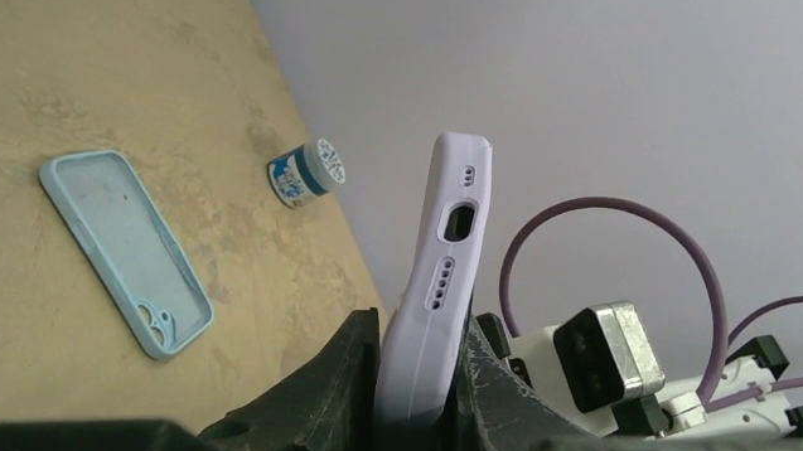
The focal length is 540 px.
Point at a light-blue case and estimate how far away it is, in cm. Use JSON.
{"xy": [92, 184], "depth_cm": 37.6}
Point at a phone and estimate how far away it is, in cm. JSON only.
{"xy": [422, 335], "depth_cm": 9.3}
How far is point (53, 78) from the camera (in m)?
0.385
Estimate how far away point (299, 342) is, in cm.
55.1
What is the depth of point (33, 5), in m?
0.397
